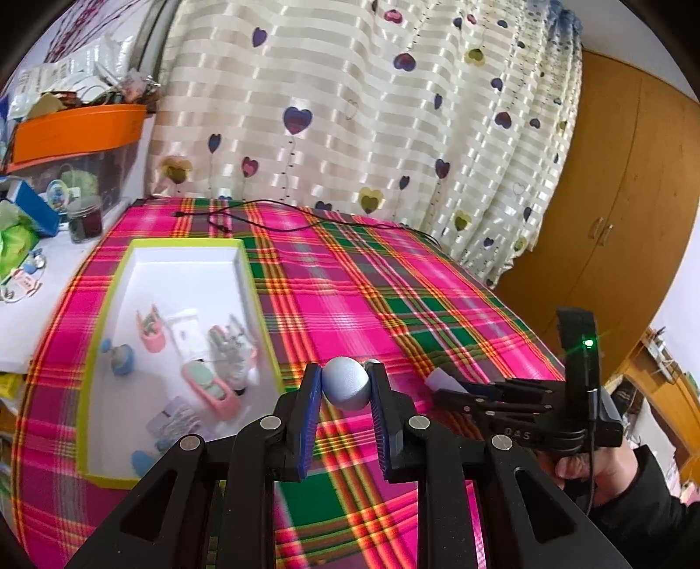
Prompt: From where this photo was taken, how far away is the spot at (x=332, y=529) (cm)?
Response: 13.0 cm

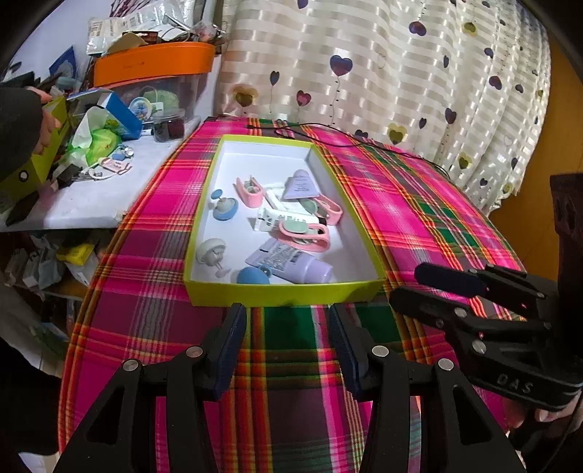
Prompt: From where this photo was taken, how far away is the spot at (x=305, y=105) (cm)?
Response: 55.9 cm

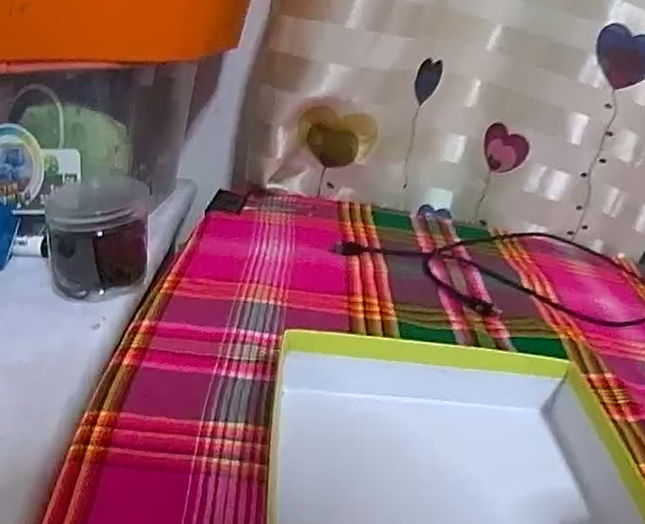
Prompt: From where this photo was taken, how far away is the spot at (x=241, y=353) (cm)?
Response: 30.9 cm

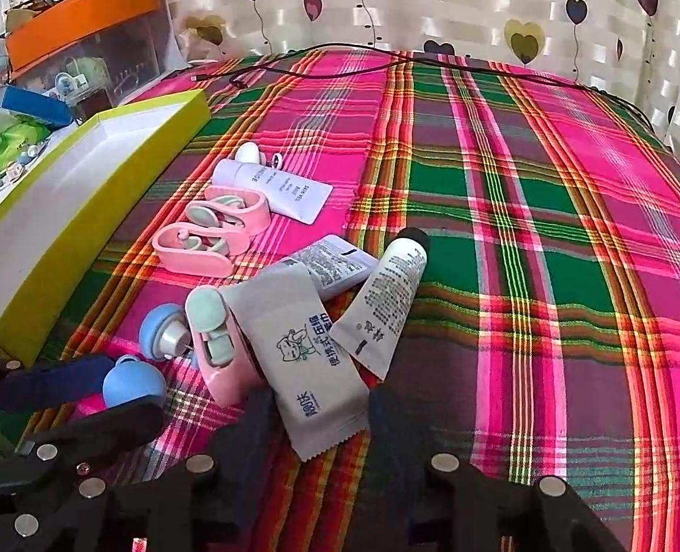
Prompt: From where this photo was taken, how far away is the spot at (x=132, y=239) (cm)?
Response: 20.2 cm

